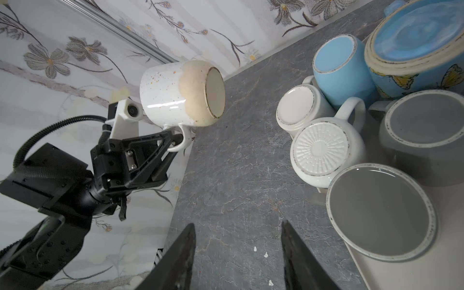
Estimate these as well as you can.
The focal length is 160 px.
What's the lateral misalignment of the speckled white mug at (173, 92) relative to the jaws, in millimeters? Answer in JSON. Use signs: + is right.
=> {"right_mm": -81}
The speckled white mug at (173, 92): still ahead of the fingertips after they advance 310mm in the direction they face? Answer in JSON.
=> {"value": false}
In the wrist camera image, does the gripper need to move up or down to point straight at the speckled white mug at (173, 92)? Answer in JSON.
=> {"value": "up"}
